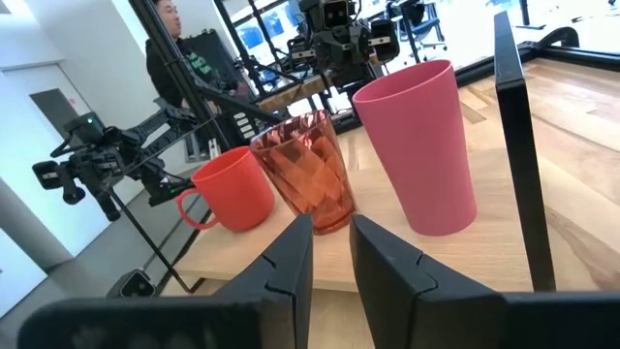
Side to side, the width of the amber tumbler is about 74 millimetres.
The maximum extent of the amber tumbler is roughly 133 millimetres.
Measured from the camera, the closer of the amber tumbler and the cup seen at <229, 180> is the amber tumbler.
The cup seen at <229, 180> lies at a distance from the amber tumbler seen at <295, 149> of about 133 millimetres.
